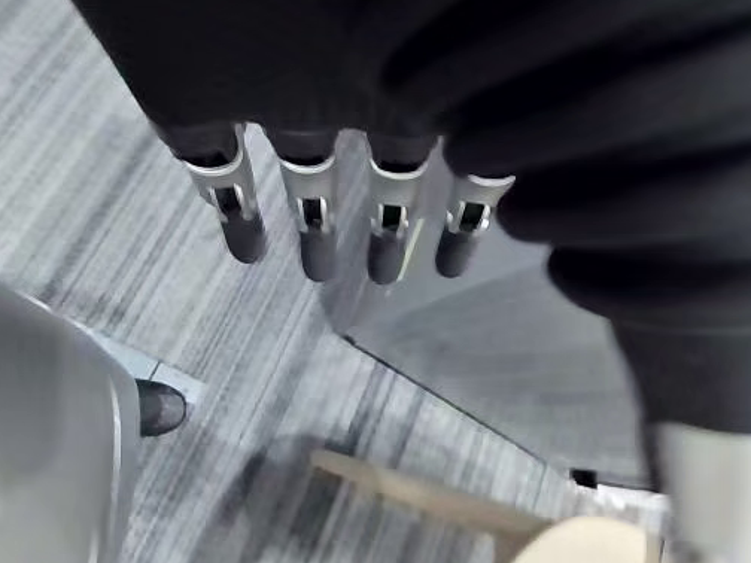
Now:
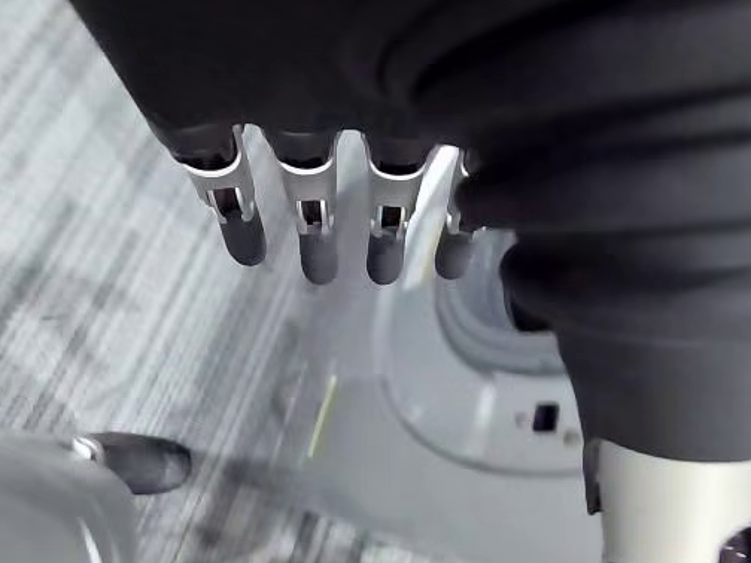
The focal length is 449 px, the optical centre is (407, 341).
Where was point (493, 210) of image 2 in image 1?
on the gripper
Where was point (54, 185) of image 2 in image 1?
hidden
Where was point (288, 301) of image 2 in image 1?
[362, 194]
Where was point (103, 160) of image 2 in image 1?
hidden
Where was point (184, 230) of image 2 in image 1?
hidden
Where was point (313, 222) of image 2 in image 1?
on the gripper
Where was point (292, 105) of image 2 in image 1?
on the gripper
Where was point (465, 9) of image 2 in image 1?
on the gripper
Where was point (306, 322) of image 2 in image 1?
hidden
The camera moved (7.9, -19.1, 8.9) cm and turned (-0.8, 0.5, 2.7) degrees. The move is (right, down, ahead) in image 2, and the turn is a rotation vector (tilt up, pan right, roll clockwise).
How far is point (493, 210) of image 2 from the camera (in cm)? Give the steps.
Same point in image 1: it moves with the camera, so can't triangulate
Estimated depth ≈ 6.7 cm
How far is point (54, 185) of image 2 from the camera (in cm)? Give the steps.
Same point in image 1: hidden, so can't triangulate
Estimated depth ≈ 50.9 cm
